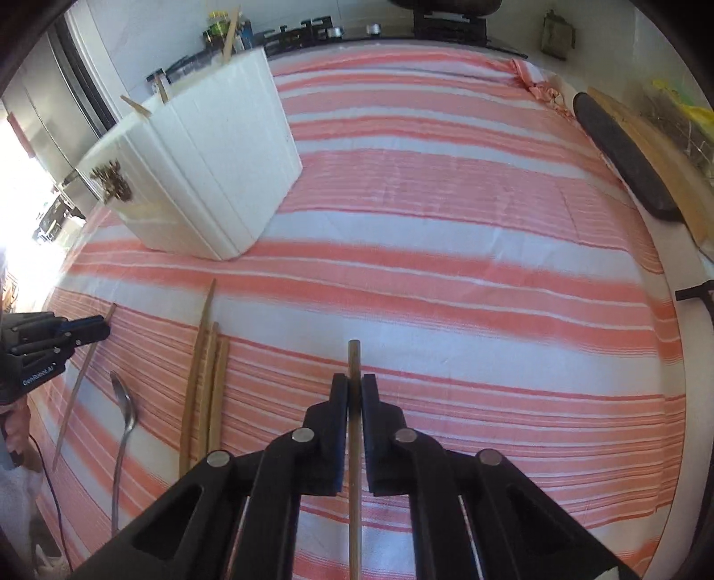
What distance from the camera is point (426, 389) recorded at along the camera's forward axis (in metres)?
0.130

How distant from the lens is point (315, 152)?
0.232 m

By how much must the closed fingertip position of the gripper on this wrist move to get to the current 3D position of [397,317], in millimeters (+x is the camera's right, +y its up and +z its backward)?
(24, 32, -19)

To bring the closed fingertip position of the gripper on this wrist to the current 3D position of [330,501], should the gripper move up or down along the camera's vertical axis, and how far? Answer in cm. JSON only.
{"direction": "down", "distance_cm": 5.9}

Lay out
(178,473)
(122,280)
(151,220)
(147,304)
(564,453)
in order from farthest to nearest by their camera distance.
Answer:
(122,280), (147,304), (151,220), (178,473), (564,453)

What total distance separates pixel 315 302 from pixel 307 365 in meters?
0.038

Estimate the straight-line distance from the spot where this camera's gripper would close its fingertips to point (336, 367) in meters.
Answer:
0.016

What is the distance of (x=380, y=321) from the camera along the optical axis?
0.149 metres

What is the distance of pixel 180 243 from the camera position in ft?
0.591

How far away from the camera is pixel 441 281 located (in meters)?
0.153

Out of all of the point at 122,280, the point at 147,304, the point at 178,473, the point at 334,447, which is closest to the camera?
the point at 334,447

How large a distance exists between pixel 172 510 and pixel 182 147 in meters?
0.157

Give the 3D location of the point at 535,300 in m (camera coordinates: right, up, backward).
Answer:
(0.109, 0.004, -0.137)

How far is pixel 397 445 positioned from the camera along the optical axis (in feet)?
0.227

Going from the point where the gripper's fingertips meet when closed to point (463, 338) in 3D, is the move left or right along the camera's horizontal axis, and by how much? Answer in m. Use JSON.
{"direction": "right", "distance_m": 0.058}

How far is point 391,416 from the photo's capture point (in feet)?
0.276

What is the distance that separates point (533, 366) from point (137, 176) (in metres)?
0.251

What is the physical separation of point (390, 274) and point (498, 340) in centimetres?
7.4

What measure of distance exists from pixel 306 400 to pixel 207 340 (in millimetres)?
78

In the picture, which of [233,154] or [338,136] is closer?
[233,154]

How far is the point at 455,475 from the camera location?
2.38 inches

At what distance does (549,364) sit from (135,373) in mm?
279

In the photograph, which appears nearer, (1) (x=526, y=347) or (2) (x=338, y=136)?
(1) (x=526, y=347)

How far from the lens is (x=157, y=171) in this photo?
10.7cm

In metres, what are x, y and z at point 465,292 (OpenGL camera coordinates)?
(0.065, 0.009, -0.148)

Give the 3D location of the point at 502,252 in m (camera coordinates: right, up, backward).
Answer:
(0.096, 0.036, -0.155)
